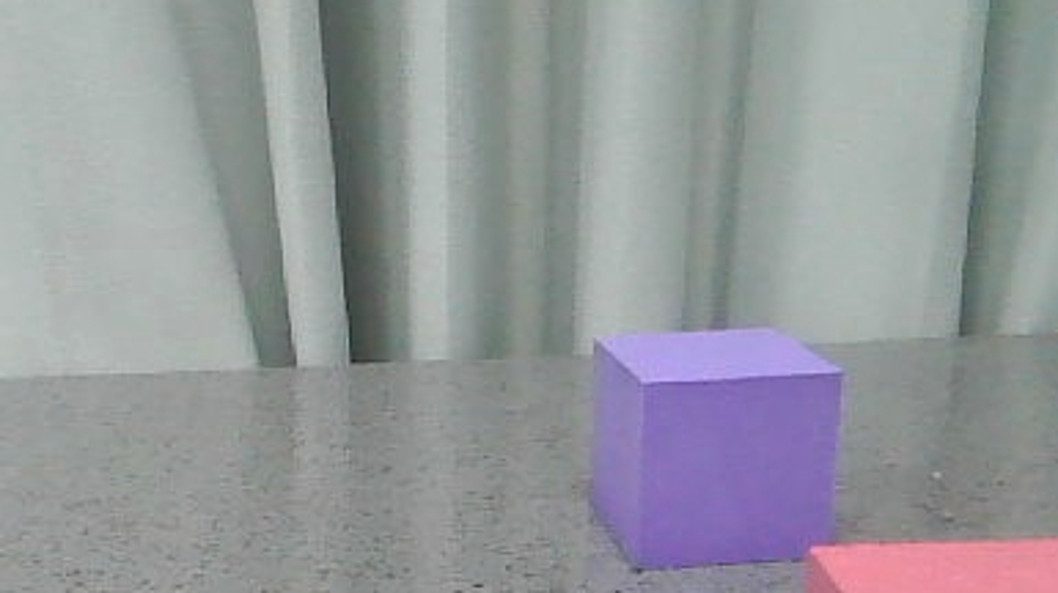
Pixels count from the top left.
Query: is the purple cube at column 713, row 421 thinner than 0.06 m across
Write 1 for yes and 0 for no.
Result: 0
